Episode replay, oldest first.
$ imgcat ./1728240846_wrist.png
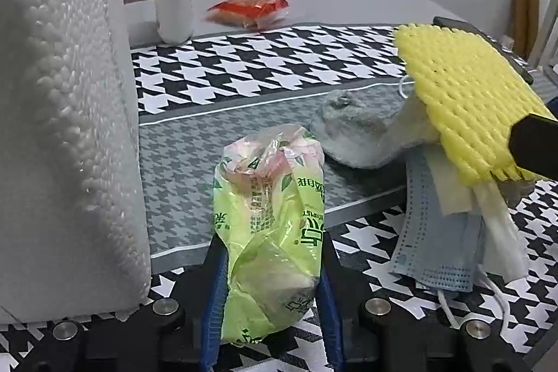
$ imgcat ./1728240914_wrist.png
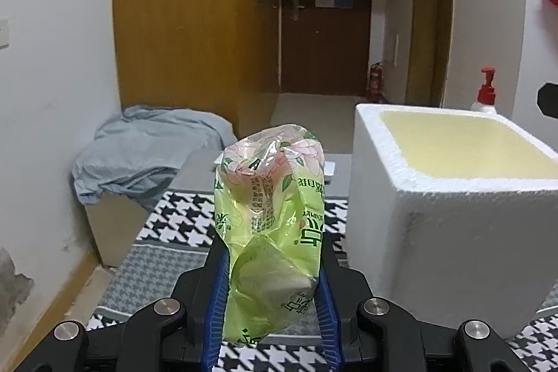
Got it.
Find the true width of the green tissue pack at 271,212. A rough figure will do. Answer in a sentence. For the green tissue pack at 271,212, the width is 4 centimetres.
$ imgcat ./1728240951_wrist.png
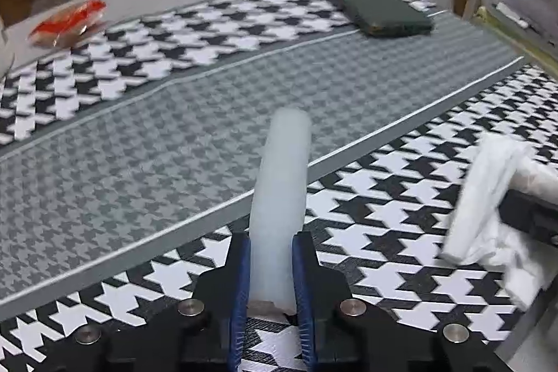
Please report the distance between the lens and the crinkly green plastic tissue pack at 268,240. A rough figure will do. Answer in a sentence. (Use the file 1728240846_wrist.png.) The camera sees the crinkly green plastic tissue pack at 268,240 at a depth of 11 centimetres.
